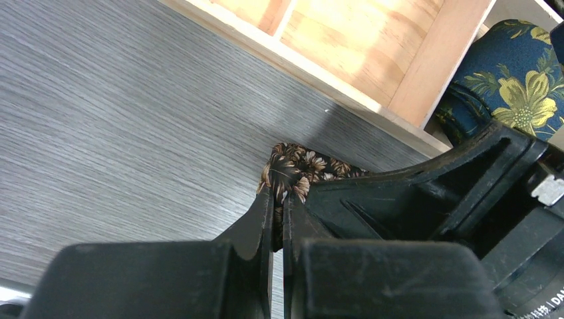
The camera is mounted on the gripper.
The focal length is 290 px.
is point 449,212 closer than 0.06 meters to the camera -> No
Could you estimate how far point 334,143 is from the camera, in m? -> 0.229
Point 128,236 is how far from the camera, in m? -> 0.212
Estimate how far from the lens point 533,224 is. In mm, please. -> 101
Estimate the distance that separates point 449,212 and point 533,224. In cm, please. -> 3.4
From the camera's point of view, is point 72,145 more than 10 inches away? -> No
